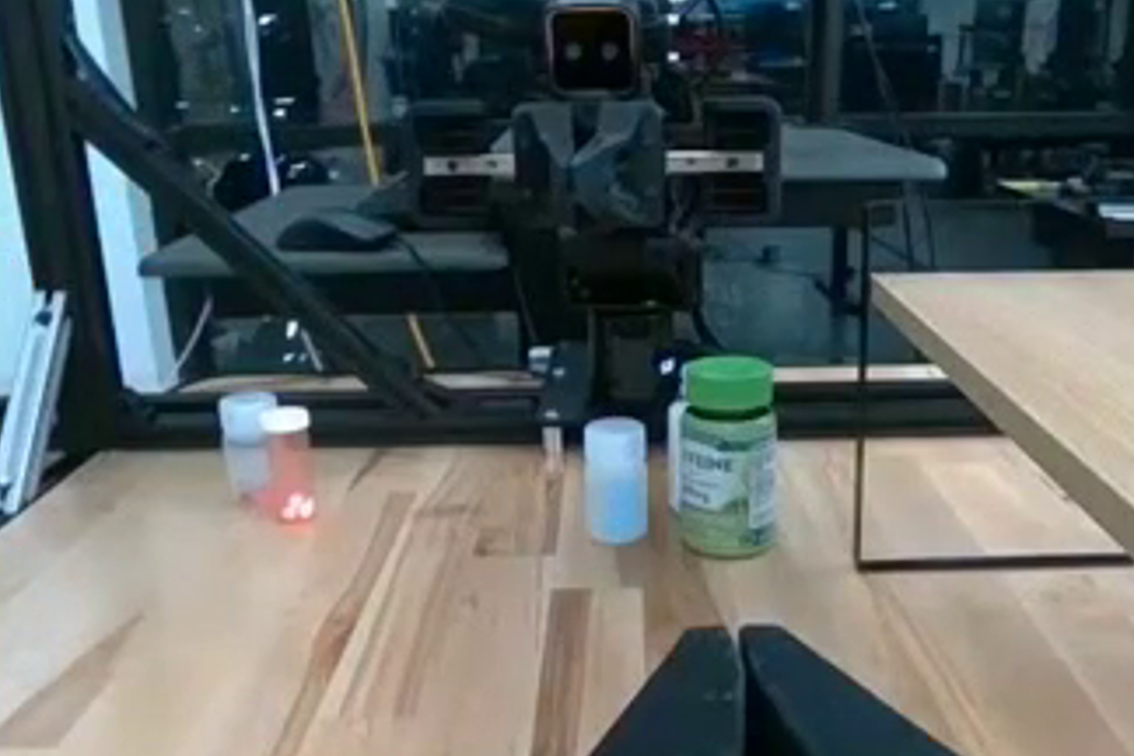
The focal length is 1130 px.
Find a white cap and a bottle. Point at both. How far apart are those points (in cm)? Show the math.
White cap: at (614, 435), depth: about 58.7 cm
Bottle: at (733, 383), depth: about 55.1 cm
Difference across the image: about 6.3 cm
Depth difference = 58.7 - 55.1 = 3.6 cm
Distance = sqrt(difference across the image^2 + depth difference^2) = sqrt(6.3^2 + 3.6^2) = 7.3 cm
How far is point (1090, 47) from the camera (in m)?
3.47
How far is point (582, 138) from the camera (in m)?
0.54
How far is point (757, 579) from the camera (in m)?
0.56
